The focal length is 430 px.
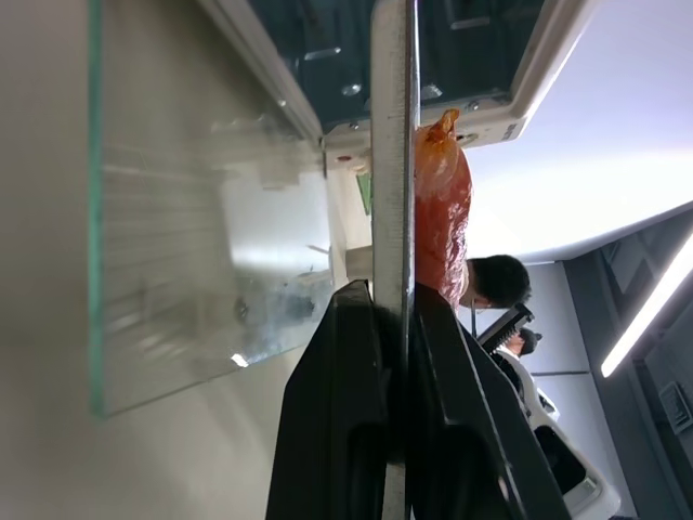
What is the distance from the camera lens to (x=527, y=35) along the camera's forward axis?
0.304 m

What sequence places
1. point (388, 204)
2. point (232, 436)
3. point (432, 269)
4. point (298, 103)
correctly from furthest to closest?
point (298, 103), point (232, 436), point (432, 269), point (388, 204)

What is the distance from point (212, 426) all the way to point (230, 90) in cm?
16.8

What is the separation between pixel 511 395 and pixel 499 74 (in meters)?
0.322

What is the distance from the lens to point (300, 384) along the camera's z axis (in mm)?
67

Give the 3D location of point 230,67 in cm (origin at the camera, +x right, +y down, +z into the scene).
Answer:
(-6.3, -10.5, 22.9)

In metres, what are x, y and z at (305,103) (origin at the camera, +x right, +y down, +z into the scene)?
(-0.030, -0.116, 0.312)

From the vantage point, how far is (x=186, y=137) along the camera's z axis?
0.183 metres

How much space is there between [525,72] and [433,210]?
25.6cm

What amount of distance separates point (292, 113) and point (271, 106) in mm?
25

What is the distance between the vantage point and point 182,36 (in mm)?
186

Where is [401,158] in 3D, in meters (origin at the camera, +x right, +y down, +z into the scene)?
(0.009, -0.017, 0.071)

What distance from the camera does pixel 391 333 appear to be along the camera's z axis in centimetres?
7.3

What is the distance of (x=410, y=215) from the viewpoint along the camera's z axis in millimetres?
72

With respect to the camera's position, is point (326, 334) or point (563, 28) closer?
point (326, 334)

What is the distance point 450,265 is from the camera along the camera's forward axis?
110 mm

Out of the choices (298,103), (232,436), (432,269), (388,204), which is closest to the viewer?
(388,204)

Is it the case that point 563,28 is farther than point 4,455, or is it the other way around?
point 563,28

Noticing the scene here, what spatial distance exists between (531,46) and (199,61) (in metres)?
0.219

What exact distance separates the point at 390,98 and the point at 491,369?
0.156 ft

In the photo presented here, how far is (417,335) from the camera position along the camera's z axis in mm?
71

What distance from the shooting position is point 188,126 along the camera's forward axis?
186 mm

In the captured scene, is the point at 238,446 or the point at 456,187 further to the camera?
the point at 238,446
